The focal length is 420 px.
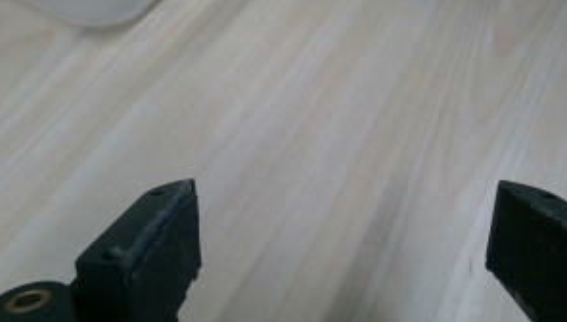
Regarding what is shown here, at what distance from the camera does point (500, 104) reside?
0.17 m

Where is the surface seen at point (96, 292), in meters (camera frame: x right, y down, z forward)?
(-0.029, 0.020, 0.065)

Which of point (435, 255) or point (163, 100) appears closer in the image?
point (435, 255)

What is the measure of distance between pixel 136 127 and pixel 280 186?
0.06 meters

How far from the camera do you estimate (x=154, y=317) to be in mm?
72

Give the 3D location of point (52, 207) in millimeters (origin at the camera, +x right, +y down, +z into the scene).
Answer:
(-74, 15, 138)

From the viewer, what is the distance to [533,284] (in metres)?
0.08

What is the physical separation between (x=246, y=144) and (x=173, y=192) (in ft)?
0.23

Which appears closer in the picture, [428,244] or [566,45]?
[428,244]

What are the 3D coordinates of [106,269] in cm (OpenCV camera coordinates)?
(-2.7, 1.6, 6.4)

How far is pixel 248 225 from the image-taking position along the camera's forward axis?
0.457 ft

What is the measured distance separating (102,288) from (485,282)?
121 millimetres

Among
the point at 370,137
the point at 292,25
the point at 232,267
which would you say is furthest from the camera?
the point at 292,25

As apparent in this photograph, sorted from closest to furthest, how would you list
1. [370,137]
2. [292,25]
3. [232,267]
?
[232,267] → [370,137] → [292,25]

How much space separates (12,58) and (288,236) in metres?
0.12

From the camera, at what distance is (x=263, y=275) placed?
0.13 metres

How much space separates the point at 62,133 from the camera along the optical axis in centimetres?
15.1

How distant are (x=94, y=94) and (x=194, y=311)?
3.49 inches

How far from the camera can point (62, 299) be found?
0.06 m

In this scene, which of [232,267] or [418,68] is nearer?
[232,267]

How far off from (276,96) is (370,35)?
0.06 m

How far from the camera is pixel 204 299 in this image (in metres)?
0.13

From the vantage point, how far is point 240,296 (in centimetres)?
12.8
